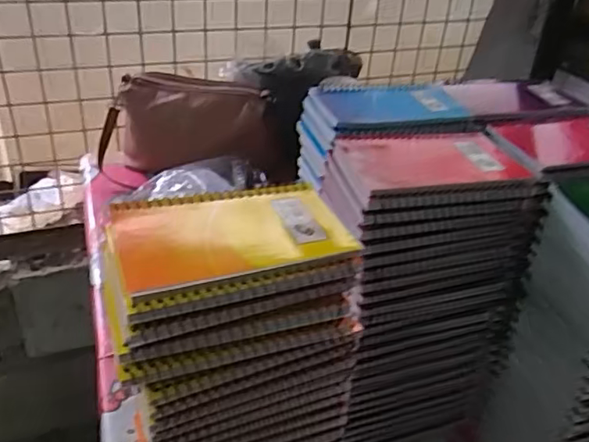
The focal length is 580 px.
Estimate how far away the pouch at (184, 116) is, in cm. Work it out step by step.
Edge pixels: (124, 126), (266, 127)
Real size ≈ 23.8 cm
Apparent size = √((266 - 124)² + (127 - 126)²) = 142 px
Distance = focal length × real size / apparent size = 580 × 23.8 / 142 = 97.2 cm
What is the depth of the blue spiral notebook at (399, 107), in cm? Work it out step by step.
Edge pixels: (318, 109), (460, 104)
Real size ≈ 13.5 cm
Apparent size = √((460 - 318)² + (109 - 104)²) = 142 px
Distance = focal length × real size / apparent size = 580 × 13.5 / 142 = 55.1 cm
